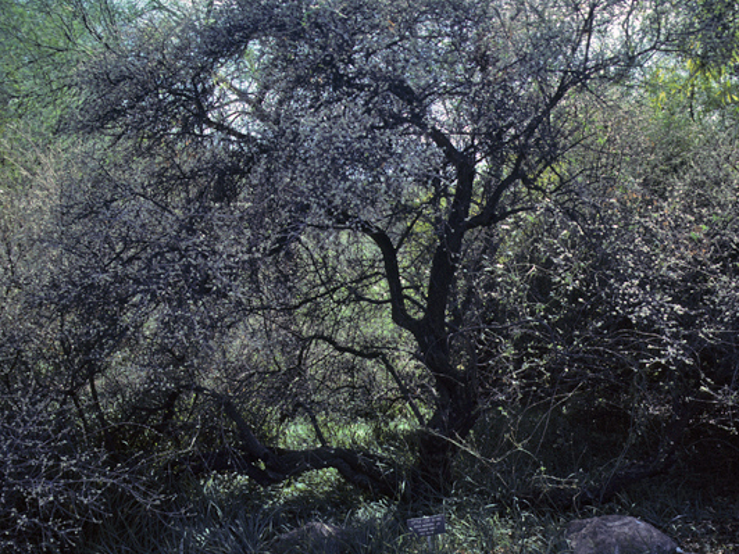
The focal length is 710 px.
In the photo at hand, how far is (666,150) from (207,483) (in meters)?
5.71

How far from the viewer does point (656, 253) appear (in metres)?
4.54

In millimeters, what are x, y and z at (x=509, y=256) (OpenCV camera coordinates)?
(923, -138, 4691)

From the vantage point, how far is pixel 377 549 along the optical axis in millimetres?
4003

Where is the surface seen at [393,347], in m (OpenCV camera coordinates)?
(0.16, 0.48, 4.80)

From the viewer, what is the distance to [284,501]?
16.0 feet

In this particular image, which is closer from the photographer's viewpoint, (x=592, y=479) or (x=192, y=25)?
(x=192, y=25)

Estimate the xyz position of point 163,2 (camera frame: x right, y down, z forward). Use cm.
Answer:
(-294, -392, 999)

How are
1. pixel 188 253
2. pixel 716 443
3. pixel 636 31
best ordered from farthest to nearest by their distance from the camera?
pixel 716 443
pixel 636 31
pixel 188 253

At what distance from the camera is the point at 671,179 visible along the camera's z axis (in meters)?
6.39

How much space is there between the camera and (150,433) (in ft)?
17.1

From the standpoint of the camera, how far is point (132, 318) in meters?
4.05

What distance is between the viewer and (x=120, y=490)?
14.5 feet

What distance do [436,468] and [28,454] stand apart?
2670 mm

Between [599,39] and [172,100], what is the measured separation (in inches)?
111

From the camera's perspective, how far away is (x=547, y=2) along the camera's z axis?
14.4 ft

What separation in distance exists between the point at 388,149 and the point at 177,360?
1.90m

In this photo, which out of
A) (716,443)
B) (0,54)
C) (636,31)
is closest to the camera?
(636,31)

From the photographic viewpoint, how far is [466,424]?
488 centimetres

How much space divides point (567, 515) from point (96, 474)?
9.83 ft

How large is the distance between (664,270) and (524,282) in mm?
1165

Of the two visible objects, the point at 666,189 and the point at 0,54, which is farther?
the point at 0,54

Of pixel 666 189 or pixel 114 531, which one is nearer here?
pixel 114 531
